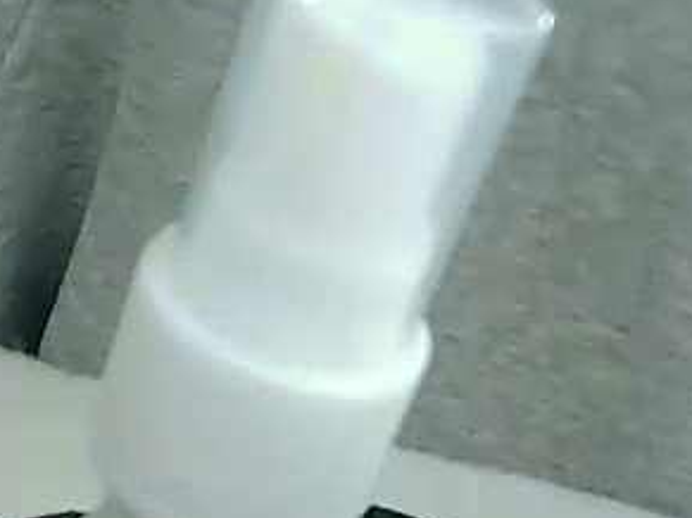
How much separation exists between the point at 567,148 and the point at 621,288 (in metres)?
0.040

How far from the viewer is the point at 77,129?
0.932ft

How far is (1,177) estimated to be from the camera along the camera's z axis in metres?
0.297

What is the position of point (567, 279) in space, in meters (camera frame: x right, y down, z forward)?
(0.053, 0.005, 0.268)

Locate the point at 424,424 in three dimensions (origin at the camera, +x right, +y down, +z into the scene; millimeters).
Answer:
(22, 46, 302)

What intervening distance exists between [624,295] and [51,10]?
0.155 m

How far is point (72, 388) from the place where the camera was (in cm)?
31.4

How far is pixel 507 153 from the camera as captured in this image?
0.253 metres

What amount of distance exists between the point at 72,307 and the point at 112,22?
0.090 meters

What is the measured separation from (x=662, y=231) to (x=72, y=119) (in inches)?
5.88

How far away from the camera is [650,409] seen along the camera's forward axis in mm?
285

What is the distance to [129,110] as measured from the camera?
26.9 centimetres

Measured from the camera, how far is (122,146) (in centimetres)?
27.6

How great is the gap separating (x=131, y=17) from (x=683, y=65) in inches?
4.83

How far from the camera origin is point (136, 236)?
287mm

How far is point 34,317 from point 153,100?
0.097m

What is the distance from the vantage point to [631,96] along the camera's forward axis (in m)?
0.241

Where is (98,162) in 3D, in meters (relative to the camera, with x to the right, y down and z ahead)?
(-0.067, -0.026, 0.290)
